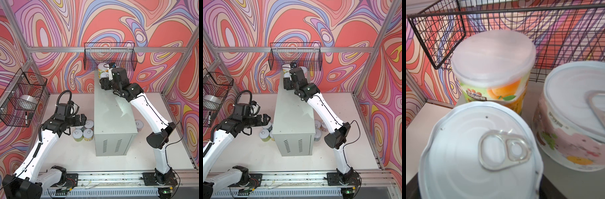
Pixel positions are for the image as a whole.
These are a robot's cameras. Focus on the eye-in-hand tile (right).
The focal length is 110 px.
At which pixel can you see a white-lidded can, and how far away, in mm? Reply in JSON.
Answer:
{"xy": [479, 155], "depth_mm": 70}

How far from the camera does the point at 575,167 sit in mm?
123

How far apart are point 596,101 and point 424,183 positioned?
0.13 metres

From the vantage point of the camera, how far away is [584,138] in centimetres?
8.9

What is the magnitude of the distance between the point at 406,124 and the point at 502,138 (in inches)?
30.15

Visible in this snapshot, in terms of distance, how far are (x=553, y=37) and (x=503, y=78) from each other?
0.29 m

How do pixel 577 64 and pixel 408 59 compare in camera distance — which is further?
pixel 408 59

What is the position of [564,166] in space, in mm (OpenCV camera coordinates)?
(55, 62, 129)

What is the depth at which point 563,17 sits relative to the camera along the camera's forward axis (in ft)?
0.94

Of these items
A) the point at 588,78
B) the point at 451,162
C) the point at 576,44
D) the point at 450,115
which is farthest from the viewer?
the point at 576,44

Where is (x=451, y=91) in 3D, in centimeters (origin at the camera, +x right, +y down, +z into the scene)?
(-28.6, -4.0, 54.5)

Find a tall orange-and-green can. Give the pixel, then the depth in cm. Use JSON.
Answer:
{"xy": [493, 69], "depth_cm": 8.6}

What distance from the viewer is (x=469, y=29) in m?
0.32

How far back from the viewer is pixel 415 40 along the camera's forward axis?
366mm

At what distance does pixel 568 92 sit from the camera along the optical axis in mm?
106

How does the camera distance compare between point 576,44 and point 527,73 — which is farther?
point 576,44

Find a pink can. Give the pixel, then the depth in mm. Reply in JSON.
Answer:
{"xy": [582, 129], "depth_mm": 87}

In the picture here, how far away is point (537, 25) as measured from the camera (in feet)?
0.99

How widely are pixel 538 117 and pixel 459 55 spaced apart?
99 mm

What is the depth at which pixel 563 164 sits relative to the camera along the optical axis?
127 mm
